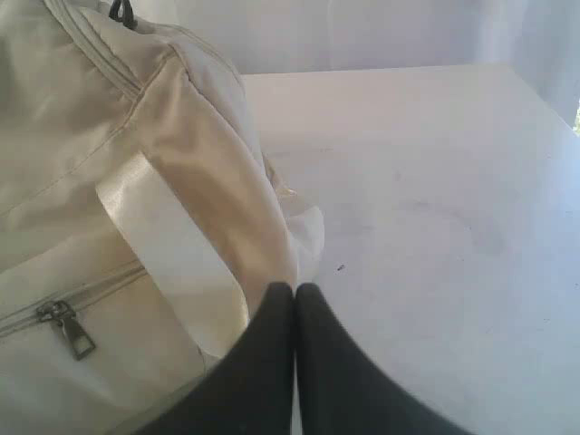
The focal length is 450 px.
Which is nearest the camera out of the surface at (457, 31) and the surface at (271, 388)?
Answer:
surface at (271, 388)
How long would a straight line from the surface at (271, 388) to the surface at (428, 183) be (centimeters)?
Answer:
39.9
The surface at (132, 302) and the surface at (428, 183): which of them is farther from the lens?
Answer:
surface at (428, 183)
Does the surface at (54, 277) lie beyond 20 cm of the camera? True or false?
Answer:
true
